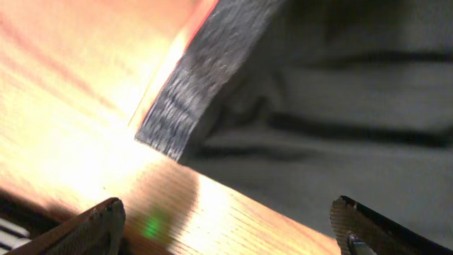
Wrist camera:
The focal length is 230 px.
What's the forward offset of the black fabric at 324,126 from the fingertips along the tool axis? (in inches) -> 4.0 inches
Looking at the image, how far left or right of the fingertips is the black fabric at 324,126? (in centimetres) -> right 8.0 centimetres
